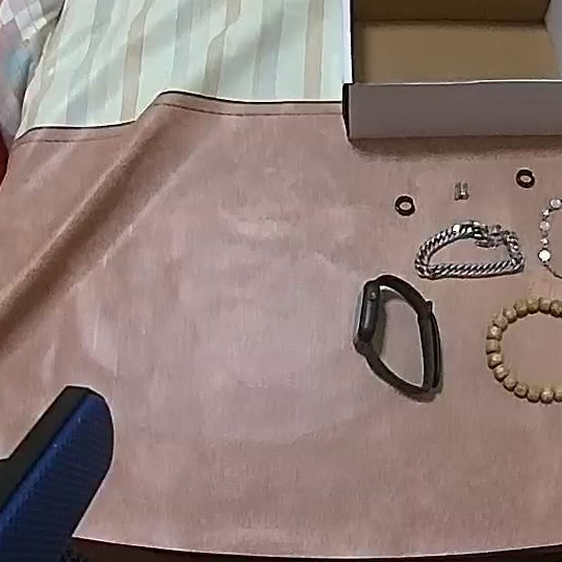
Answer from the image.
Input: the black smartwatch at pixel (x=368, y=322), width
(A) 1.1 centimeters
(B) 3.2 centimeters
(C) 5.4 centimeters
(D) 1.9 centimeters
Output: C
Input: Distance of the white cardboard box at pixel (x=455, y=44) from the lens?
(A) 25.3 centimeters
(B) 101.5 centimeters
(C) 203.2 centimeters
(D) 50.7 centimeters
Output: D
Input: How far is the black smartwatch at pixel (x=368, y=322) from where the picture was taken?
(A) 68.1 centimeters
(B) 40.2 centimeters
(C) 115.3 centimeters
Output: B
